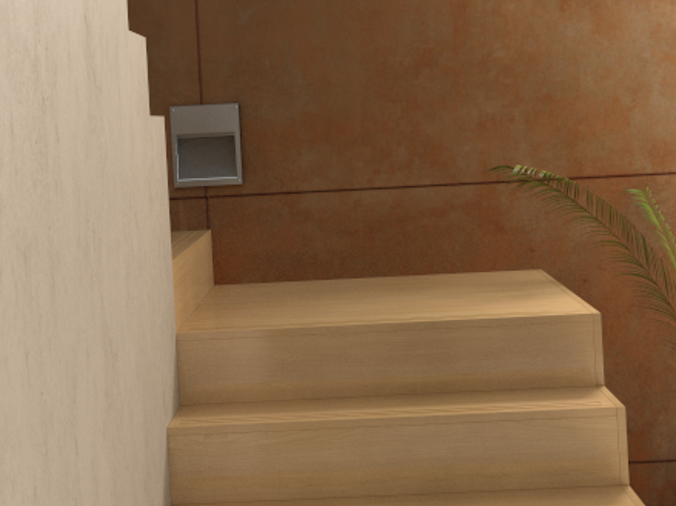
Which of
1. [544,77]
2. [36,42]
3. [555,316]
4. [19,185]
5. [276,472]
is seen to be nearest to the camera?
[19,185]

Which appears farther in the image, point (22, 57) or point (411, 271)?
point (411, 271)

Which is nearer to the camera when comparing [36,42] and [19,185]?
[19,185]

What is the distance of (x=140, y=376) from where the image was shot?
282cm

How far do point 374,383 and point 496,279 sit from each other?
35.7 inches

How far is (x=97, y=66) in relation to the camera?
8.08ft

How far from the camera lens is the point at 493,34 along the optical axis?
4.33 metres

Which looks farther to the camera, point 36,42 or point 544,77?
point 544,77

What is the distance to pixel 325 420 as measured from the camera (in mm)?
3176

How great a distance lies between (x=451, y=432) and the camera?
3176 mm

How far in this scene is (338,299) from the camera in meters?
3.91

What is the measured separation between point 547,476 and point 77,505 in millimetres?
1368

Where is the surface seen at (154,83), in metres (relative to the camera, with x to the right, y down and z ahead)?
(-0.59, -0.54, 4.34)

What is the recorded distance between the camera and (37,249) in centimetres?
193

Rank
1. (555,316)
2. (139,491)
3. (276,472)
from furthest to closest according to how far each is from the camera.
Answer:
(555,316) > (276,472) > (139,491)

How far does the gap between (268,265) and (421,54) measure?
0.83 m

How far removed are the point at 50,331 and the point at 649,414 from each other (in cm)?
285

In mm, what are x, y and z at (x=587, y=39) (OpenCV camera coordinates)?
(792, -680, 4325)

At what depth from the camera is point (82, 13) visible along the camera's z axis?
7.66ft

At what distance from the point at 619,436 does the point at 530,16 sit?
1635mm

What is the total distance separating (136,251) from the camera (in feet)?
9.28

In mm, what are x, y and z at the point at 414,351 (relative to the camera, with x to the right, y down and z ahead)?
(189, 241, 3412)

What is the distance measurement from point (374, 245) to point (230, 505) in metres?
1.41
